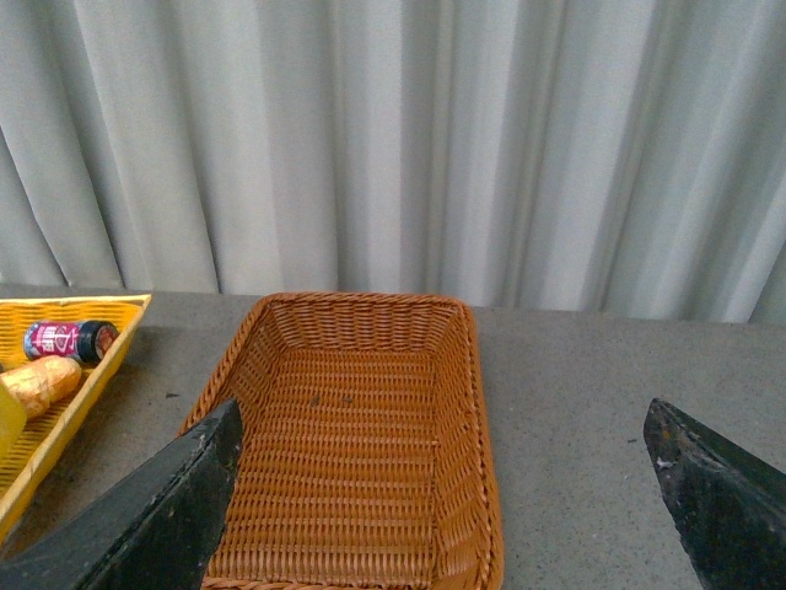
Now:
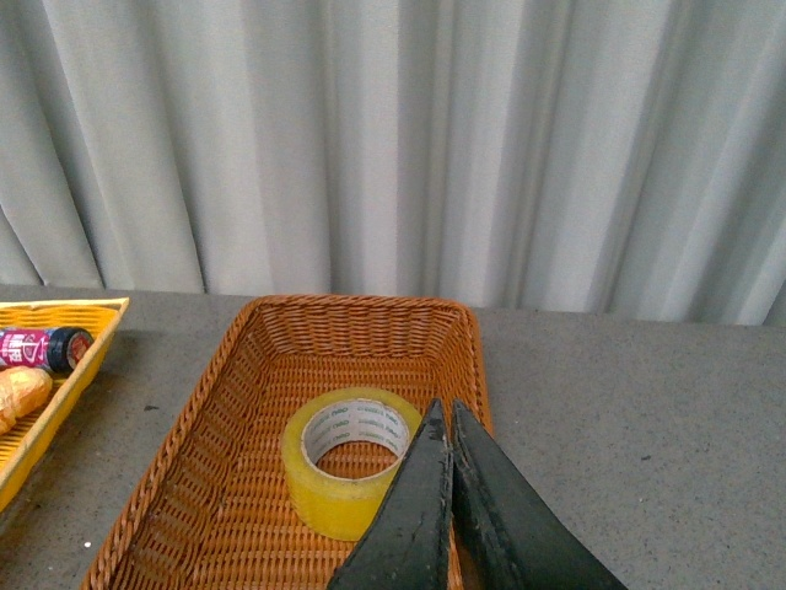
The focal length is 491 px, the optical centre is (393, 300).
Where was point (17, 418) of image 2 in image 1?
[51, 402]
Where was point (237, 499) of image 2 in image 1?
[251, 474]
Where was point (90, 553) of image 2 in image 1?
hidden
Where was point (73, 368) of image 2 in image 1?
[100, 358]
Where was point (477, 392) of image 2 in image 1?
[472, 378]
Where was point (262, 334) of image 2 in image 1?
[272, 329]
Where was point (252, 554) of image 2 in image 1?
[265, 521]
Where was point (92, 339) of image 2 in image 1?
[117, 333]
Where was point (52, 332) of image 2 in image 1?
[81, 325]
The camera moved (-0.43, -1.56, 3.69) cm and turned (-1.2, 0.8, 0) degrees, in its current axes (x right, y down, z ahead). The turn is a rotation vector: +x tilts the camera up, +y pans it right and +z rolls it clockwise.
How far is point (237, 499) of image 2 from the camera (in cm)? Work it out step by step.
Same point in image 1: (251, 474)
Lens distortion: small
Without the rotation = (251, 474) rotated by (1.2, -0.8, 0) degrees = (245, 463)
Shift in y = 463 - 499 = -36 px
Pixels from centre = 463 - 300 = 163 px
Depth = (focal length * move down - pixels from centre * move ahead) / shift = (491 * (-1.56) - 163 * 3.69) / (-36) = (-765.96 - 601.47) / (-36) = -1367.43 / (-36) = 38.0 cm
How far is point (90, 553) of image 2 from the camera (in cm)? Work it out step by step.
Same point in image 1: hidden, so can't triangulate
Estimated depth ~ 35.3 cm
